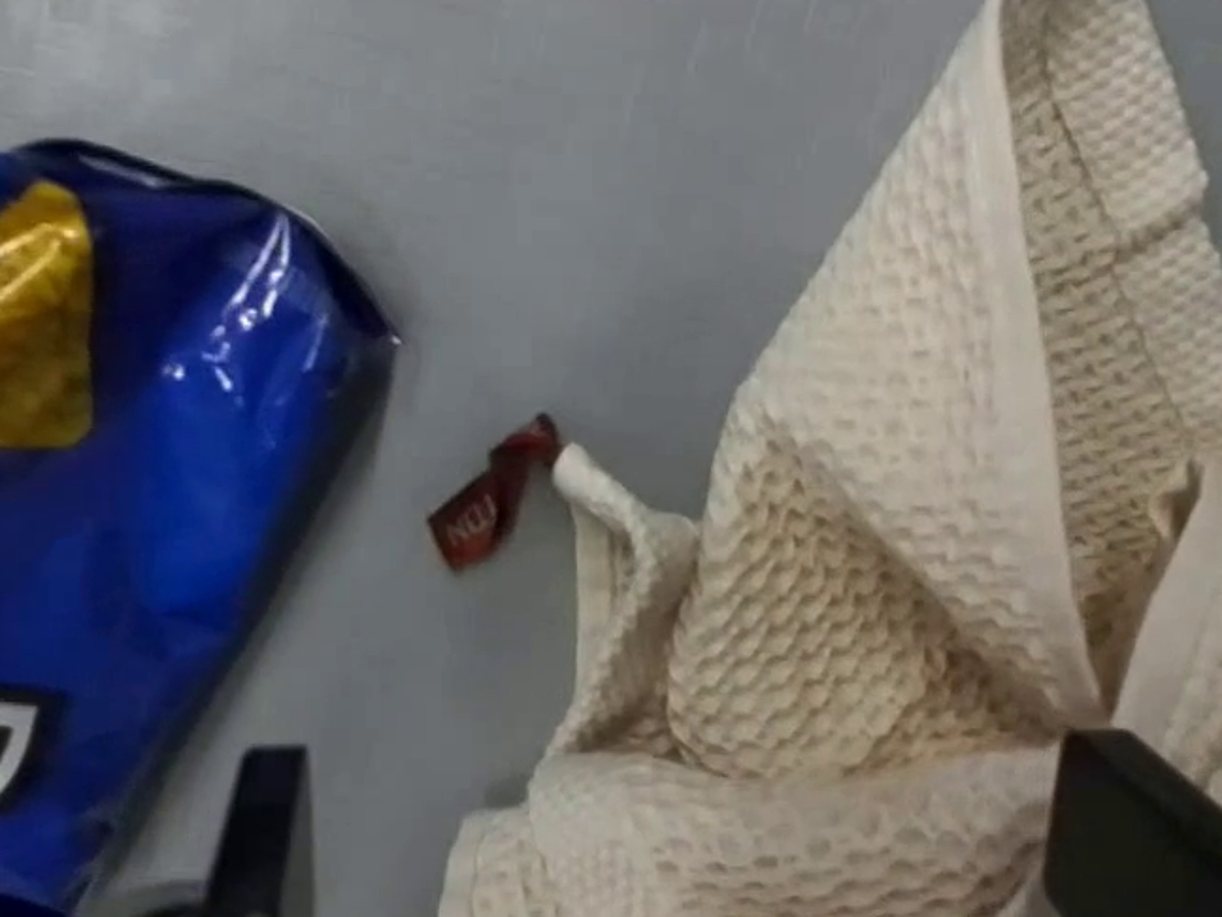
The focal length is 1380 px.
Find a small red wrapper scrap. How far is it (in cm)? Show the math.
Position in the image: (493, 497)
Edges: (441, 556), (557, 433)
Size in pixels = √((557 − 441)² + (556 − 433)²) = 169 px
Real size ≈ 3.1 cm
Depth = focal length × real size ÷ size in pixels = 1380 × 3.1 ÷ 169 = 25.3 cm
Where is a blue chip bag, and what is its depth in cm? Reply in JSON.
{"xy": [148, 523], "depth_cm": 22.0}
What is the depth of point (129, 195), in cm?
19.4
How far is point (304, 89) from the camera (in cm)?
23.0
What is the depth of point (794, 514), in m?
0.204
